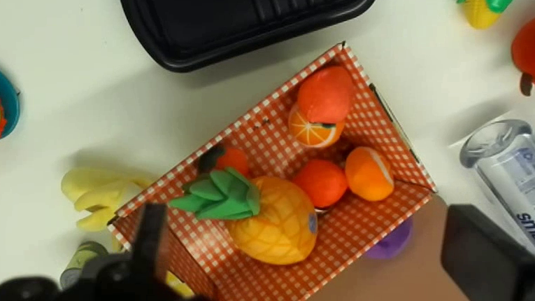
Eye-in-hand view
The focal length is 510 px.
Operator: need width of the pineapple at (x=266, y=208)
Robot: Just about 7.1 cm.
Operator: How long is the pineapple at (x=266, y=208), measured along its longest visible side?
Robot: Best guess, 12.7 cm.
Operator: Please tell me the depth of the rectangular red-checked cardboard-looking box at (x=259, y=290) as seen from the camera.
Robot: The camera is 53.4 cm from the rectangular red-checked cardboard-looking box at (x=259, y=290).
